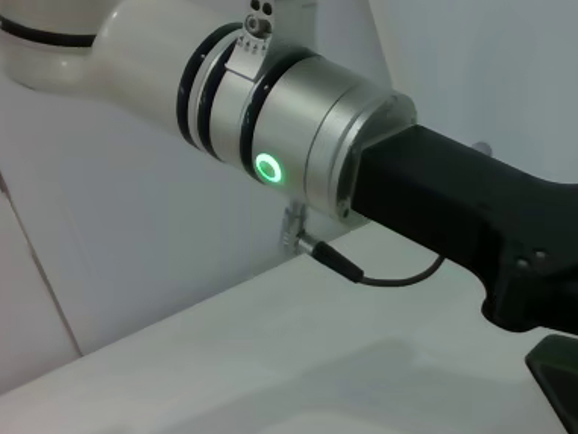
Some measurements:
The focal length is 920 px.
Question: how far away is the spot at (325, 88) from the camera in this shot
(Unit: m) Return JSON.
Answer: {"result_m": 0.397}

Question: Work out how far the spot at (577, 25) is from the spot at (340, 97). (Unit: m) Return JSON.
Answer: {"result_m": 0.378}

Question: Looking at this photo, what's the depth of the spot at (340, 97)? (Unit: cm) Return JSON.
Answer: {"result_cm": 39.3}

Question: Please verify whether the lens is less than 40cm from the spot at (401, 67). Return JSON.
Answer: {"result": false}

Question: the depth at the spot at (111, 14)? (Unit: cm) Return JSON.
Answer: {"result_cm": 44.3}

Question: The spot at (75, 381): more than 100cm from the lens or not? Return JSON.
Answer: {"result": false}

